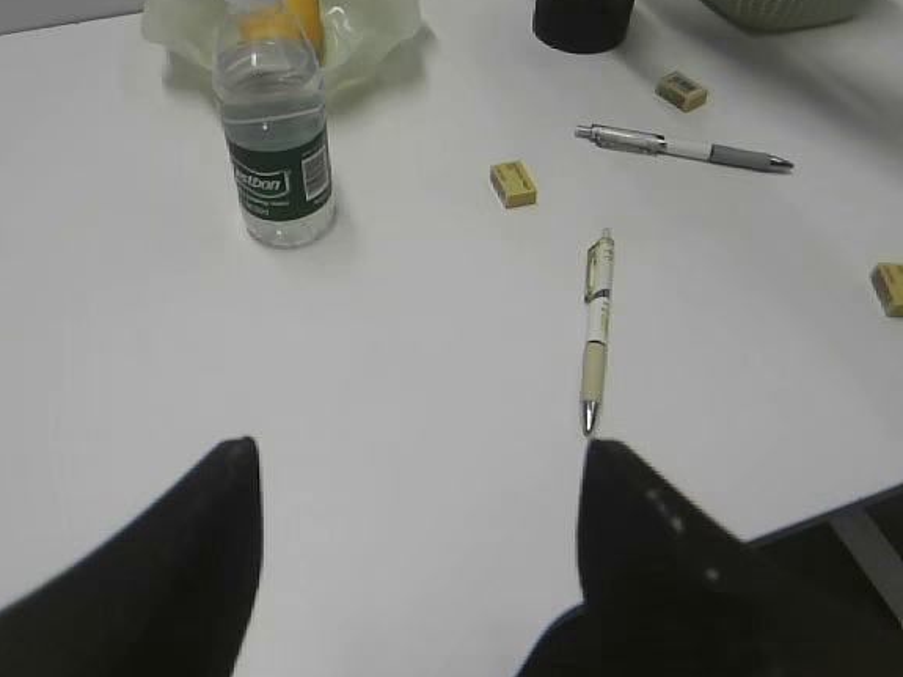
- Is the bottle at column 266, row 73 positioned to the left or right of the gripper in this frame?
- left
- Could you estimate how far the bottle at column 266, row 73 is from the camera (mm)?
- 400 millimetres
